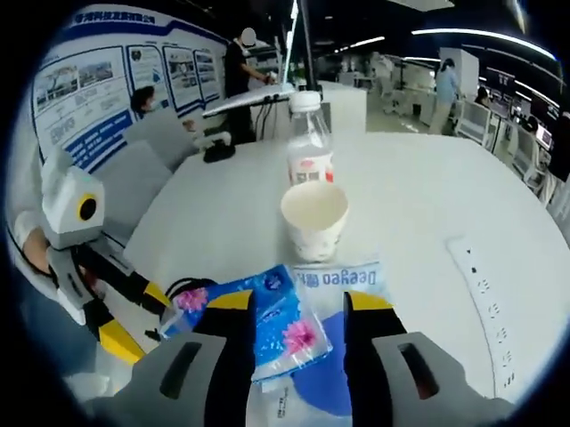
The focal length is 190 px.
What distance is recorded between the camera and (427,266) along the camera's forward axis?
19.1 cm

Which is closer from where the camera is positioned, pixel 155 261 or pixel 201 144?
pixel 155 261

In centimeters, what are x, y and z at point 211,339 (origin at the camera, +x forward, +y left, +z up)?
(5.4, 3.3, -5.1)

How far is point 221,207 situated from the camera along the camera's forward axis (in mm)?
324

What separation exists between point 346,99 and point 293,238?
1.86 m

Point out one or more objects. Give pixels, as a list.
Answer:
- flat blue pouch [343, 351]

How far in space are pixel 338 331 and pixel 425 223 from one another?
0.690 ft

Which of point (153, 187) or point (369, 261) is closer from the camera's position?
point (369, 261)

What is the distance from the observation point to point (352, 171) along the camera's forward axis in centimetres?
37.5

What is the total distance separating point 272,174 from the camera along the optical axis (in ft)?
1.29

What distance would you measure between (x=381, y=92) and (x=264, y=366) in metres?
5.12

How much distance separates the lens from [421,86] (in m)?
3.08

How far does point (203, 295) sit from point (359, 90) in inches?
80.74

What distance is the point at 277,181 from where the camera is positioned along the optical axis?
1.219 ft

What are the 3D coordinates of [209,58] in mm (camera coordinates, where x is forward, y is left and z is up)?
(2842, 1912, 3295)

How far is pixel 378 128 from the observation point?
2.81m

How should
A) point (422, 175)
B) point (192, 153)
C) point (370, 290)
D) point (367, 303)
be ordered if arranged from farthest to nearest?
point (192, 153) > point (422, 175) > point (370, 290) > point (367, 303)

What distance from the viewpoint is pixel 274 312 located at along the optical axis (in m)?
0.13
